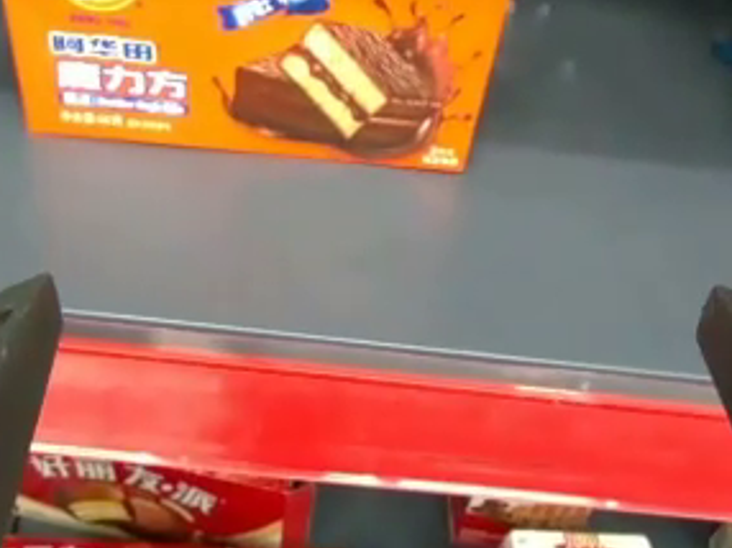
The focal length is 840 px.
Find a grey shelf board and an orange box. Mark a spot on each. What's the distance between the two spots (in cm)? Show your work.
Grey shelf board: at (525, 270), depth ≈ 31.3 cm
Orange box: at (259, 11), depth ≈ 29.7 cm
Offset in the image plane ≈ 13.4 cm
Depth offset = 31.3 - 29.7 = 1.6 cm
Total distance = sqrt(offset in the image plane^2 + depth offset^2) = sqrt(13.4^2 + 1.6^2) = 13.5 cm
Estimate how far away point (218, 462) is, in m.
0.282
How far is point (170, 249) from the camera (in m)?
0.298
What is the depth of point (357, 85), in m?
0.320
